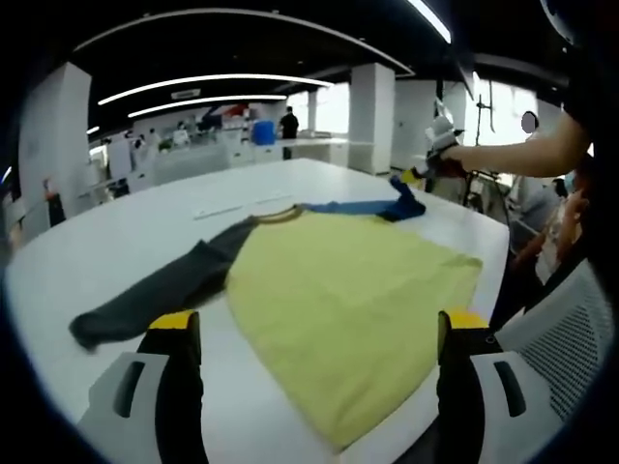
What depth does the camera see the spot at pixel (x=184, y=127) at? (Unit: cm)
428.3 centimeters
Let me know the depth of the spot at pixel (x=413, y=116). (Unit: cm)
390.8 centimeters
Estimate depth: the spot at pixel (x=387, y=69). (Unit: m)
3.324 meters
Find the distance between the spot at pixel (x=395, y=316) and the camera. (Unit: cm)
22.0 centimeters
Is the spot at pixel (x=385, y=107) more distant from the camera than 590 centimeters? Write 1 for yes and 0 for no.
0
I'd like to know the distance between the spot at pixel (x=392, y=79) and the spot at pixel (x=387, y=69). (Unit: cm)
28.8 centimeters
